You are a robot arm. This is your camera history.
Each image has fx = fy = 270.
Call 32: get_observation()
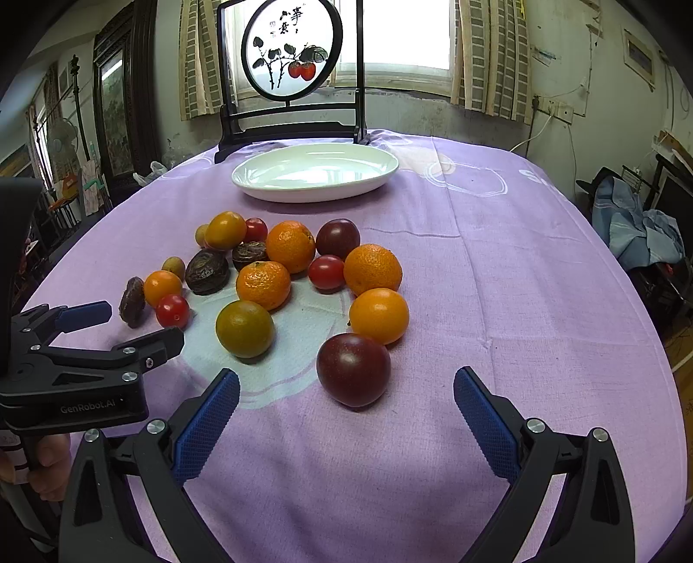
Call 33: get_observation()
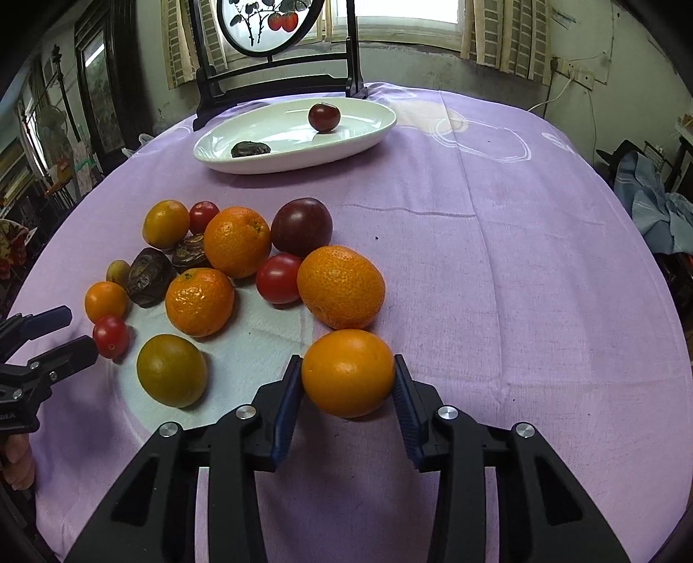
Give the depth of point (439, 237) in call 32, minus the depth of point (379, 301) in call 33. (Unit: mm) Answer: 152
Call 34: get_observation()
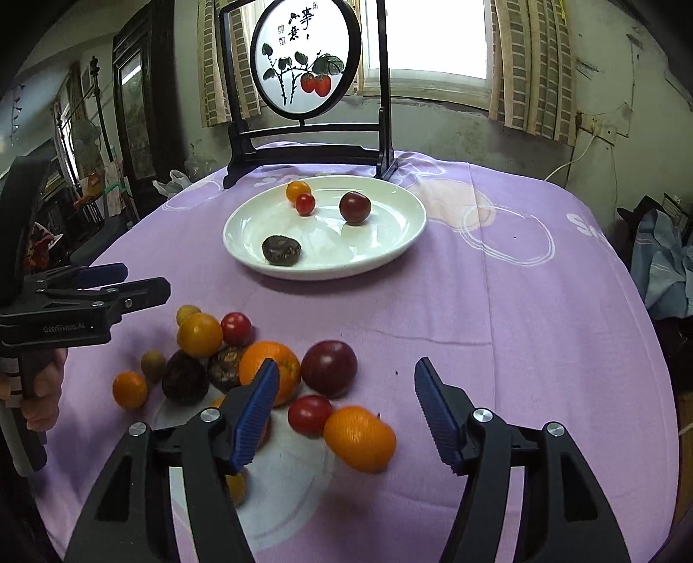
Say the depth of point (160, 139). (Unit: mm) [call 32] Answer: 1172
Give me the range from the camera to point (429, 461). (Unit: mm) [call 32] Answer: 119
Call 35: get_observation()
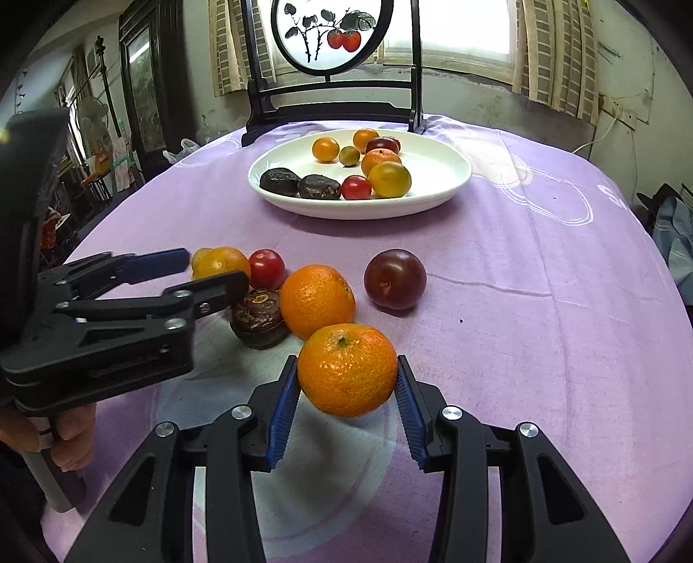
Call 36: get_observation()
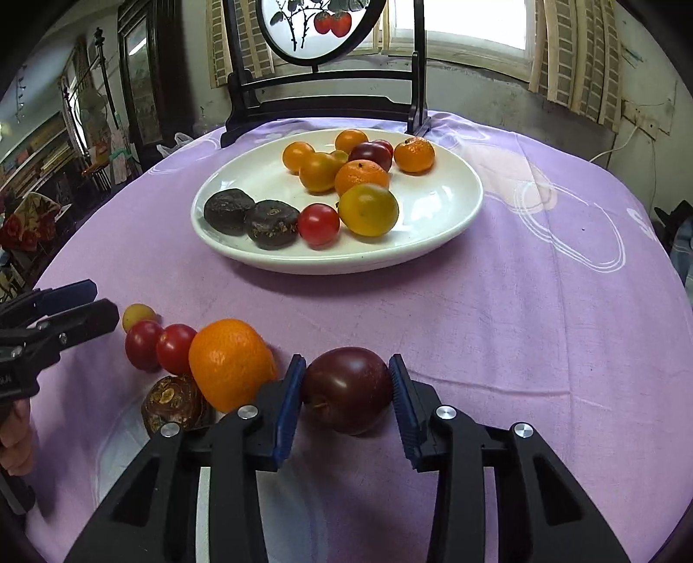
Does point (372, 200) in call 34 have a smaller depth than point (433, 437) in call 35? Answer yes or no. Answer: No.
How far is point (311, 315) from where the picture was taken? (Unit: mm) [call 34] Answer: 243
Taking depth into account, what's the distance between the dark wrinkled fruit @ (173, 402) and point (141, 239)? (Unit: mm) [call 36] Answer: 223
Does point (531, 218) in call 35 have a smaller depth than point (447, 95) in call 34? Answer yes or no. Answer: Yes.
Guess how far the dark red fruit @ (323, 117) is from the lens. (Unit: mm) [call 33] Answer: 283
